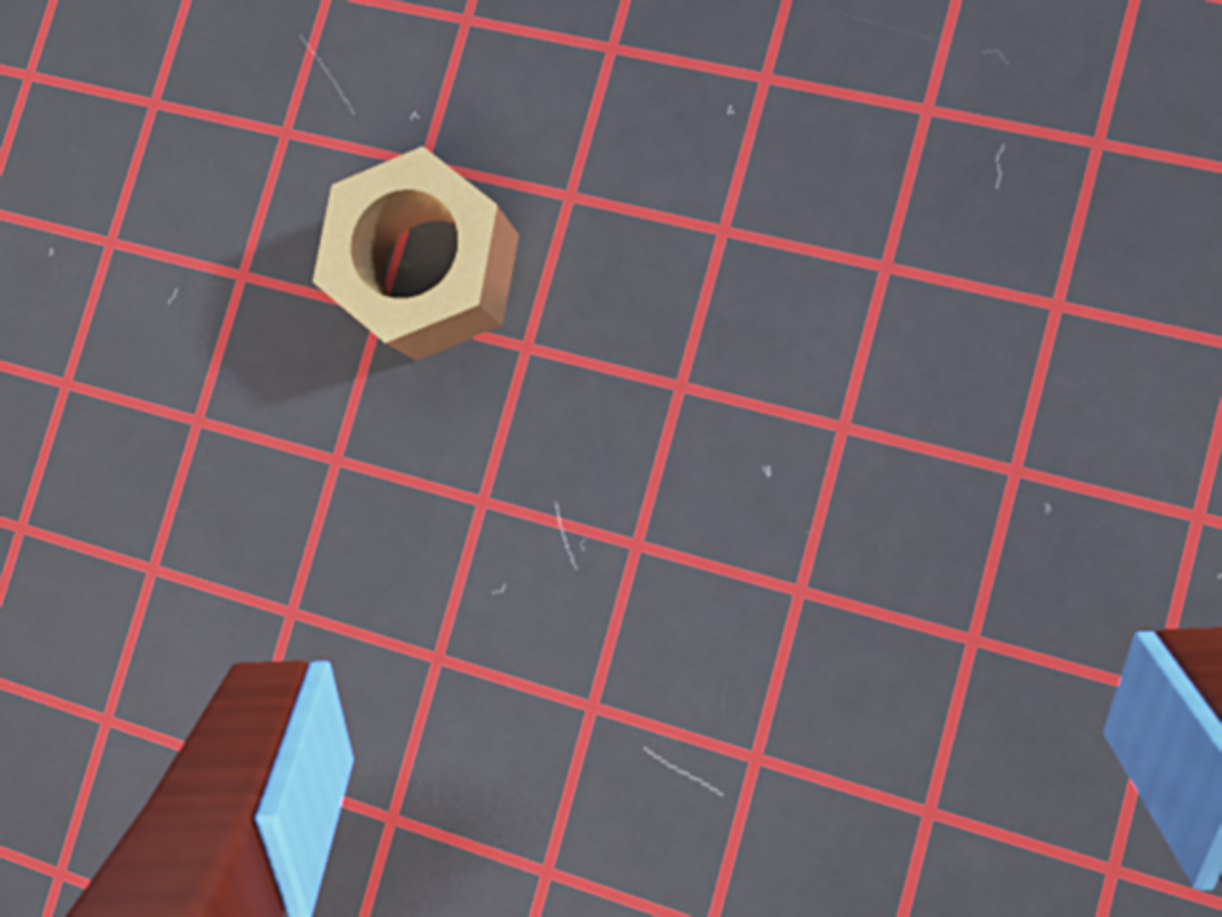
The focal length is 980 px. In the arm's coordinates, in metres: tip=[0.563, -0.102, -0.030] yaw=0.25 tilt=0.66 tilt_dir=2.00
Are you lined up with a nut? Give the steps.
Nut: at (377, 228)
Where the gripper would land if it went straight down: (737, 646)
Error right in the picture ≈ -0.052 m
Error up in the picture ≈ 0.065 m
Picture right, in the arm's axes = (cos(yaw), sin(yaw)) = (cos(0.25), sin(0.25)) = (0.969, 0.247)
Picture up, in the arm's axes = (-sin(yaw), cos(yaw)) = (-0.247, 0.969)
Move = error right × picture right + error up × picture up = -0.052 × (0.969, 0.247) + 0.065 × (-0.247, 0.969) = (-0.066, 0.050) m
Goal = tip + move = (0.563, -0.102) + (-0.066, 0.050) = (0.497, -0.052) m
Distance to move = √((-0.066)² + 0.050²) = 0.083 m
Lined up (within 0.02 m)? 0.083 ≥ 0.02, so no
